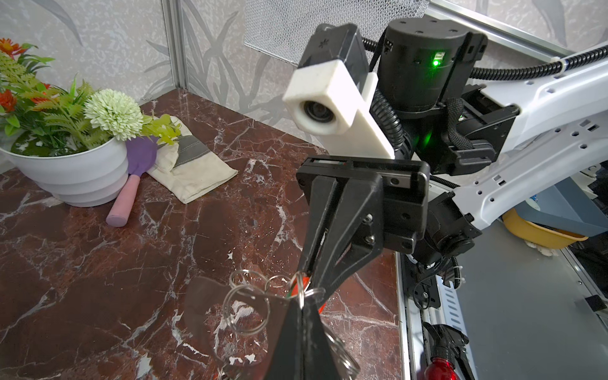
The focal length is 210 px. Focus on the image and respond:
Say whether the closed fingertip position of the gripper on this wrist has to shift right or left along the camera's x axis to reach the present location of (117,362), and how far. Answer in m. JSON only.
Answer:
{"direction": "left", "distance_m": 0.216}

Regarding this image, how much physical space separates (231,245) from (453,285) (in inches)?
18.07

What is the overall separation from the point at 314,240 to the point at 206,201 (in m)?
0.343

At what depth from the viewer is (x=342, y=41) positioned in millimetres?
103

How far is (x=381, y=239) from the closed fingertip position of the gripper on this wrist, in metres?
0.098

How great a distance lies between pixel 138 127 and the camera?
0.315 metres

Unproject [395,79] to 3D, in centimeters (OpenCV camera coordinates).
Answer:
(7.4, -8.2, 17.1)

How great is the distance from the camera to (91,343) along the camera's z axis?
9.96 inches

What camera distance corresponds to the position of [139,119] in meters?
0.321

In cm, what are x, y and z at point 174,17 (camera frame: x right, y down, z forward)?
(-35.5, -44.3, 58.7)

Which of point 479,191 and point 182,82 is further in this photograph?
point 182,82

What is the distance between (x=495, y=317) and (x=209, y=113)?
81.6cm

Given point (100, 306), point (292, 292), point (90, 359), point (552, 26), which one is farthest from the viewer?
point (552, 26)

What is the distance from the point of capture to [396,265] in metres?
0.443

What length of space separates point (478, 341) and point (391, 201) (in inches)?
16.50

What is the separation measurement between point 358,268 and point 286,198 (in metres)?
0.336

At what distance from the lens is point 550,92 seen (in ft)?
0.702

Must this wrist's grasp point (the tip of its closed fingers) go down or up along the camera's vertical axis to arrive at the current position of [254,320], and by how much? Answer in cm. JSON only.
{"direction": "down", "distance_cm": 12.9}

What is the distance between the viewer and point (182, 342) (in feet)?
0.904

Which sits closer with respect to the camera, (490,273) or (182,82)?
(490,273)

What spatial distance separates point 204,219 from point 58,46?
0.414 m

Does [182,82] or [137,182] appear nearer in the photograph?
[137,182]

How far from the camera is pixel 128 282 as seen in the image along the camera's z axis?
0.303 meters

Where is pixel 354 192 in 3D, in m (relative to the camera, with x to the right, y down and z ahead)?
(0.035, 0.002, 0.145)

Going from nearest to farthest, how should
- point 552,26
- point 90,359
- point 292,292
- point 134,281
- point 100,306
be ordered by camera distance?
point 292,292
point 90,359
point 100,306
point 134,281
point 552,26

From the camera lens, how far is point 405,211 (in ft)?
0.508

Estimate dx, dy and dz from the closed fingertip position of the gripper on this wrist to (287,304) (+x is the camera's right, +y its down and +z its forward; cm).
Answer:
(-2.0, 9.6, 19.7)
